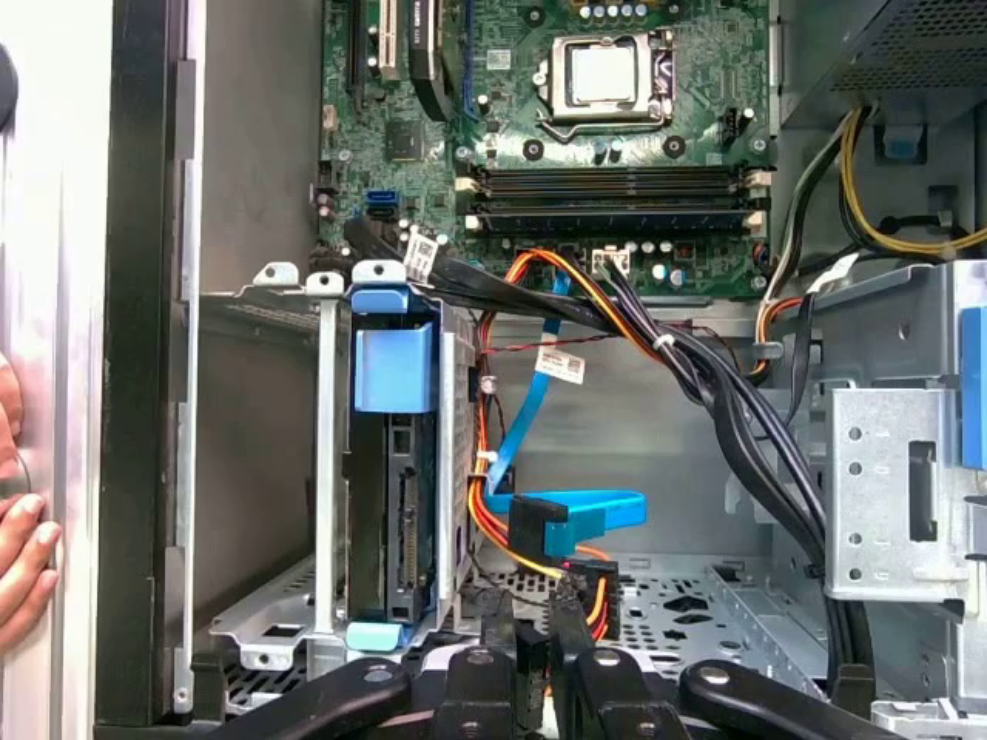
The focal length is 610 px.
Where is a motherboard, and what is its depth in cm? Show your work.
Location: (591, 130)
Opposite edges: (321, 148), (771, 148)
Apparent span = 771 - 321 = 450 px
Physical span: about 24.3 cm
Depth = focal length * physical span / apparent span = 610 * 24.3 / 450 = 32.9 cm
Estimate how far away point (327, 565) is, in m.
0.196
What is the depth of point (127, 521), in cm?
18.2
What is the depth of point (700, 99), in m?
0.323
